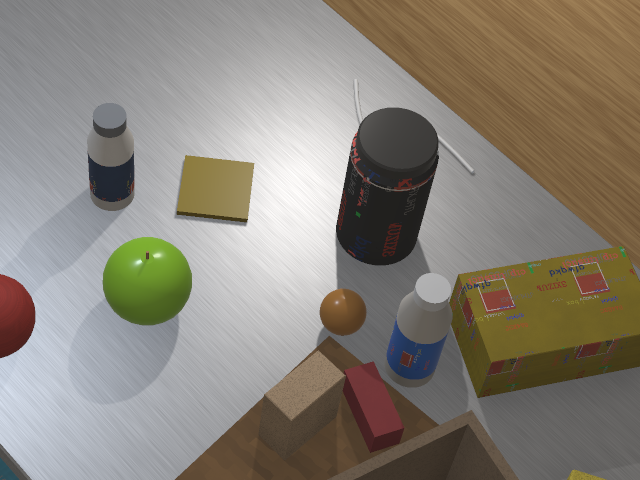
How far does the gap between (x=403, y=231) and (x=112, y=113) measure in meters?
0.28

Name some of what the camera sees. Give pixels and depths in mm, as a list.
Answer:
- jar (387,185): 1239 mm
- bottle (111,158): 1287 mm

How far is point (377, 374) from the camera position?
1244 millimetres

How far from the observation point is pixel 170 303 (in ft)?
4.08

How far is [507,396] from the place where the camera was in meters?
1.28

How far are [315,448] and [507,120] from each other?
547 mm

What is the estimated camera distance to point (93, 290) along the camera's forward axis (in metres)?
1.30

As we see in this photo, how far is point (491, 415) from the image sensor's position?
1269mm

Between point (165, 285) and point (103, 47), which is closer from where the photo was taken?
point (165, 285)

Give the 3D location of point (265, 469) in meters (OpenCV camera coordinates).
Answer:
(-0.047, 0.197, 1.215)

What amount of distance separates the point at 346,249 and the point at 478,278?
14.0cm

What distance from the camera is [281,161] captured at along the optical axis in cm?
140.8

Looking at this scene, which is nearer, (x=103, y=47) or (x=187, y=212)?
(x=187, y=212)

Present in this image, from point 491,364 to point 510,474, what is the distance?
0.14 m

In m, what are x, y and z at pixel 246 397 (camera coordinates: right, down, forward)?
(-0.065, 0.139, 1.254)

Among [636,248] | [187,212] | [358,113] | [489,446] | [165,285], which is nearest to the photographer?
[489,446]

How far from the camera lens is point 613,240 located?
1.59 meters

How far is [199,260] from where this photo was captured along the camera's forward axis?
1.33 meters
